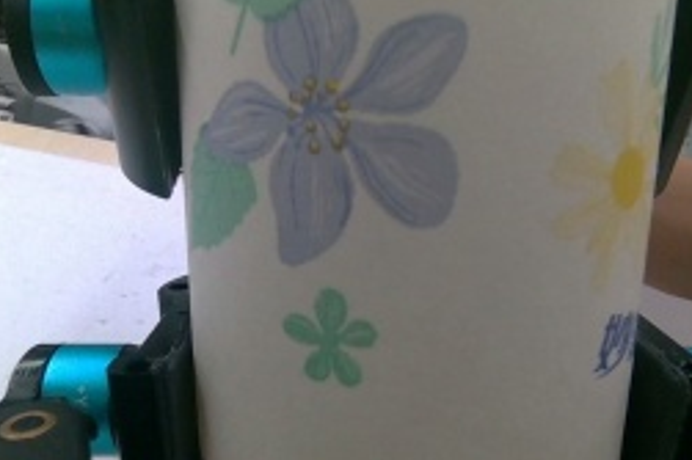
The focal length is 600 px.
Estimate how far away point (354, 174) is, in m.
0.063
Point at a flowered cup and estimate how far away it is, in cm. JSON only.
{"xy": [423, 111], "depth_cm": 6.0}
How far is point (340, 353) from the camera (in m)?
0.068
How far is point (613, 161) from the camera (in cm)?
6.6
